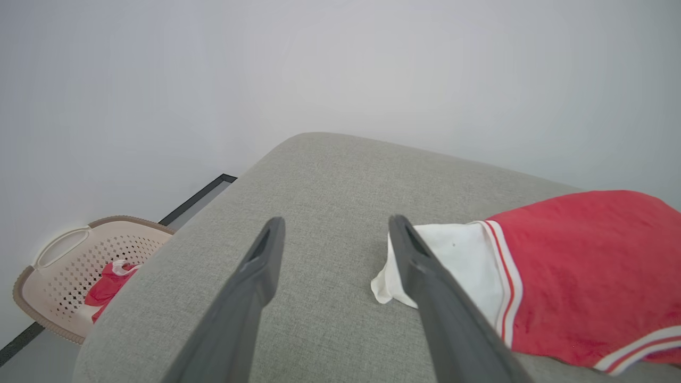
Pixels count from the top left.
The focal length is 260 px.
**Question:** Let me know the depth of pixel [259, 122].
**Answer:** Around 79.4 cm.

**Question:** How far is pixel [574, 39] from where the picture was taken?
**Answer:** The depth is 45.9 cm.

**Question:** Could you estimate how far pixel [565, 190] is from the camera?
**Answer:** It's 38.6 cm away.

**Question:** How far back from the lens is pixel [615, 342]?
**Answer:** I'd estimate 18.8 cm.

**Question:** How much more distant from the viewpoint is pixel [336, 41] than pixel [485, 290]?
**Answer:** Around 37.5 cm, I think.

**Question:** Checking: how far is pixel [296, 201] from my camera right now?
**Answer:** Depth: 33.6 cm.

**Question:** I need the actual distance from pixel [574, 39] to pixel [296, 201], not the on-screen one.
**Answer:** Around 58.9 cm.

